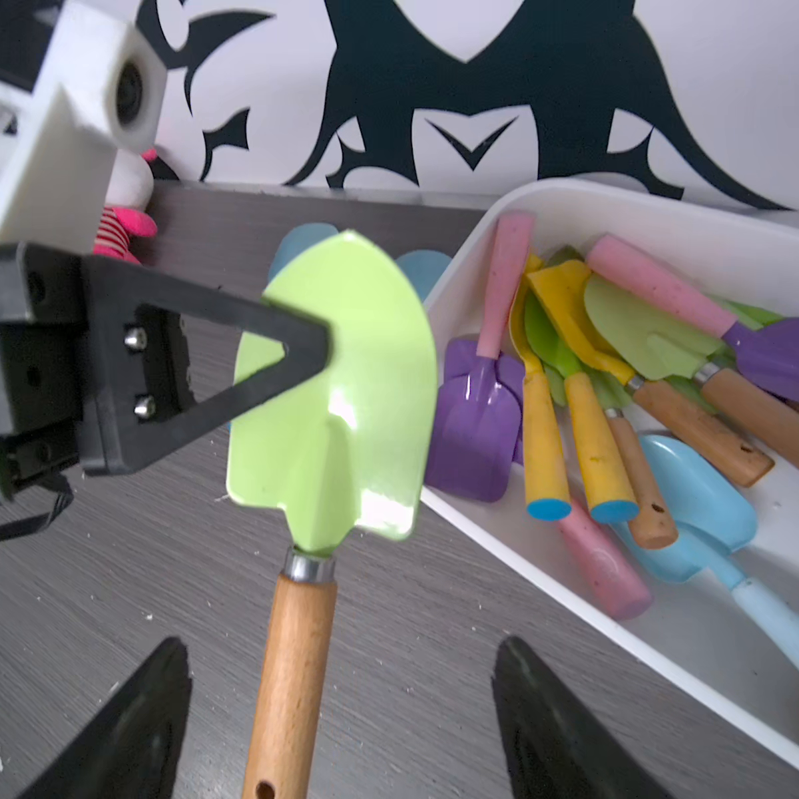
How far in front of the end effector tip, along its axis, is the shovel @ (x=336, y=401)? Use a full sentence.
The fingertips would come level with the shovel @ (x=336, y=401) after a forward move of 7.8 centimeters.

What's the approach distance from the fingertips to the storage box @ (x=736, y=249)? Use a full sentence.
The axial distance from the jaws to the storage box @ (x=736, y=249) is 24.4 centimeters.

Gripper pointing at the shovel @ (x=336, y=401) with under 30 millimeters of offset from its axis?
Yes.

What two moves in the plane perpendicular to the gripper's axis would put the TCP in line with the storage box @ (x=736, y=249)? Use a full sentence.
In the end effector's frame, pointing the fingers straight at the storage box @ (x=736, y=249) calls for a shift of 25.2 centimeters to the right and 4.1 centimeters up.

